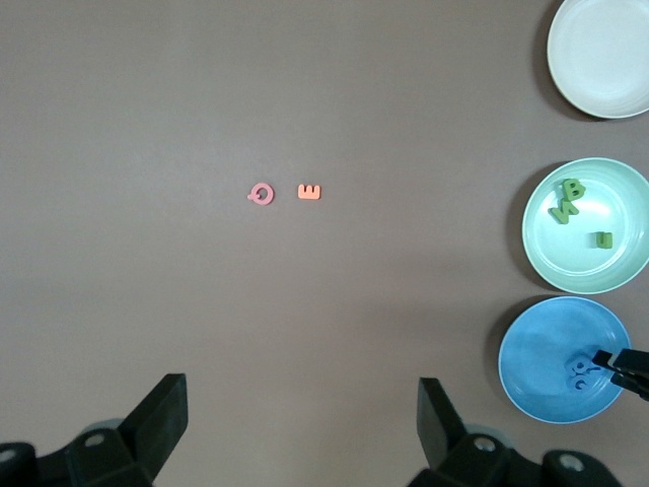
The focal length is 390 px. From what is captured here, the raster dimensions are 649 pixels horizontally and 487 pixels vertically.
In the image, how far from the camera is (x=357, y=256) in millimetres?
601

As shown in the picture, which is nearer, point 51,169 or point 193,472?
point 51,169

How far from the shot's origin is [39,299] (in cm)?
61.5

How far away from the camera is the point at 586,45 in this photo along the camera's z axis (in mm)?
562

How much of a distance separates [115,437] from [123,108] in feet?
1.97

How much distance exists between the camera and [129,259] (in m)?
0.61

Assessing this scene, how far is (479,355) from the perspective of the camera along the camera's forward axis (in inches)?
24.06

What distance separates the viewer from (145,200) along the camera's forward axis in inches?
23.53

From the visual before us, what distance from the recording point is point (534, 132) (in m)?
0.58

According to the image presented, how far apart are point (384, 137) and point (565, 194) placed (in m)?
0.28

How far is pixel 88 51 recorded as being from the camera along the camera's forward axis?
579 millimetres

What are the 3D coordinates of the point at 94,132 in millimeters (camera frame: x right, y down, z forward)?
(-352, -175, 590)

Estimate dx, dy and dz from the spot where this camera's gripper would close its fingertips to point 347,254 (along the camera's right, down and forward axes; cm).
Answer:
(4.0, -5.3, 43.6)

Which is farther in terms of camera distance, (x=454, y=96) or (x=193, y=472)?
(x=193, y=472)

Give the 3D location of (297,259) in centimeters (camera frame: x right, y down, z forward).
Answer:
(-4.6, 1.7, 60.3)

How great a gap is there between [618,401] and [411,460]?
33.9cm

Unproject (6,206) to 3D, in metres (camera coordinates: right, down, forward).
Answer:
(-0.496, -0.064, 0.602)

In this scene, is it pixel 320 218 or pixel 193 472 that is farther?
pixel 193 472

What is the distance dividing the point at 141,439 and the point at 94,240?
58.1 centimetres

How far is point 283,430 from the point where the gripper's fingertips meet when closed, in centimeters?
52.2

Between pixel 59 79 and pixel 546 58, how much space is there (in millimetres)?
721

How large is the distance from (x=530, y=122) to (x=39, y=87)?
73.6 cm

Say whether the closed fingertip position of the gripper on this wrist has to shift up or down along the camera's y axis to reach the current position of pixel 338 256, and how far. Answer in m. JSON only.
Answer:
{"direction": "up", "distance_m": 0.050}

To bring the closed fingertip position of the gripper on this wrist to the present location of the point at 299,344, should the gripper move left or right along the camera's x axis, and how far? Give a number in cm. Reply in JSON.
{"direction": "left", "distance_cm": 3.3}

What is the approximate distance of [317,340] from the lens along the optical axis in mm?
614
